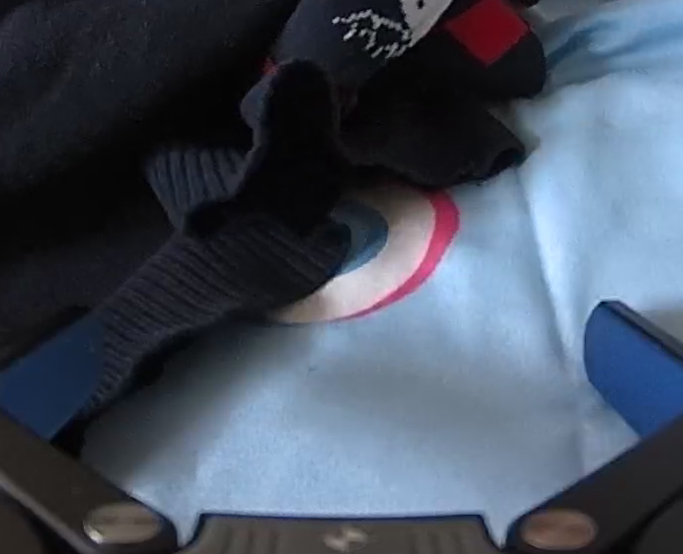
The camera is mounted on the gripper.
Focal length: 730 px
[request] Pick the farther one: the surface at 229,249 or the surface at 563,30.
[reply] the surface at 563,30
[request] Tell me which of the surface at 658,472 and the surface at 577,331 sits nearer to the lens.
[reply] the surface at 658,472
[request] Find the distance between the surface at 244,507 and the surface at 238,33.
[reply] 113 mm
